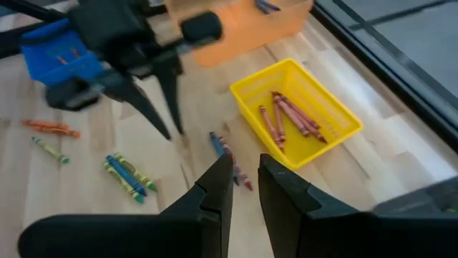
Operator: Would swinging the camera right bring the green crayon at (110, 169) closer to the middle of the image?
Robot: no
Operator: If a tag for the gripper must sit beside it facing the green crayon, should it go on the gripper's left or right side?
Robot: left
